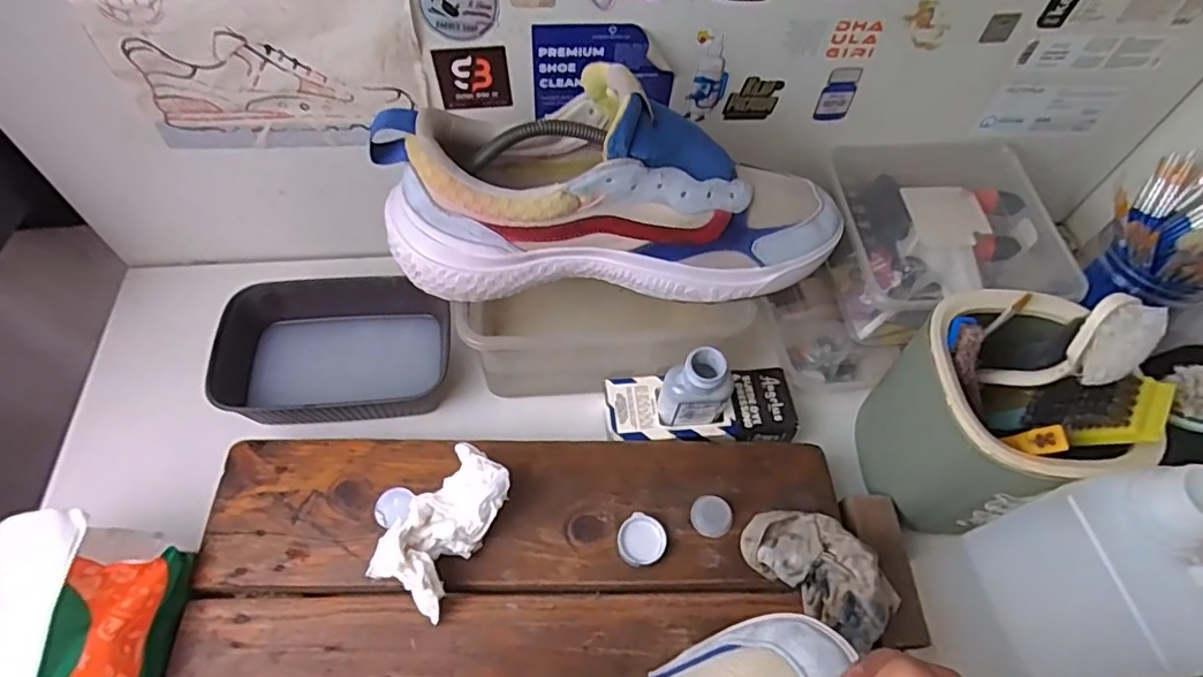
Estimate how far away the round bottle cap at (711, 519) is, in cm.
42.8
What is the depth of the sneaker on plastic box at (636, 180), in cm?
40.3
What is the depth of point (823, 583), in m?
0.376
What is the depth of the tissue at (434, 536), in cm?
39.6
